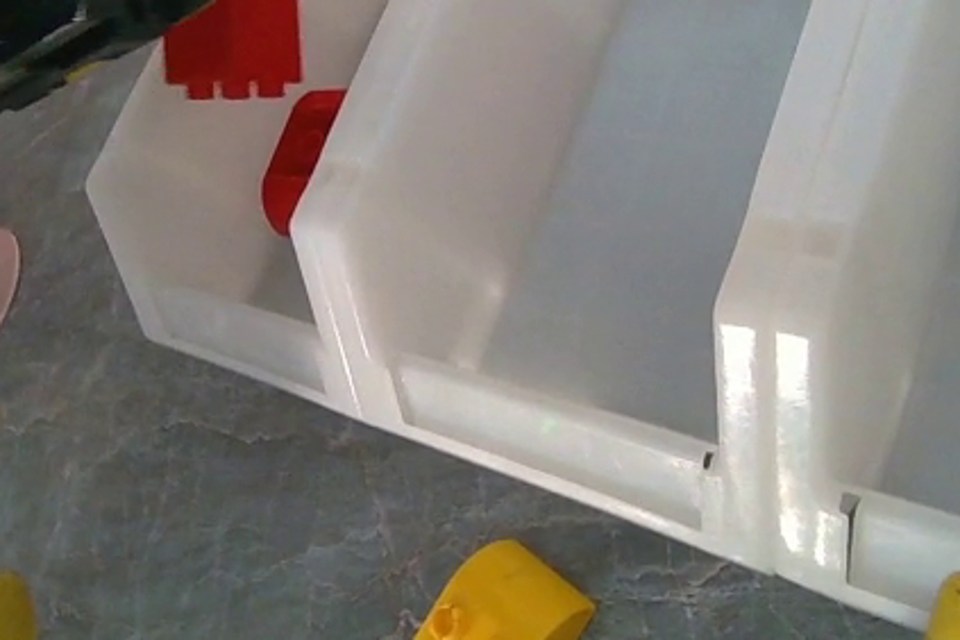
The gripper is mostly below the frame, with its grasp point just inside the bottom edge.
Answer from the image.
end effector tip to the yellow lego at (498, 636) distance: 14.2 cm
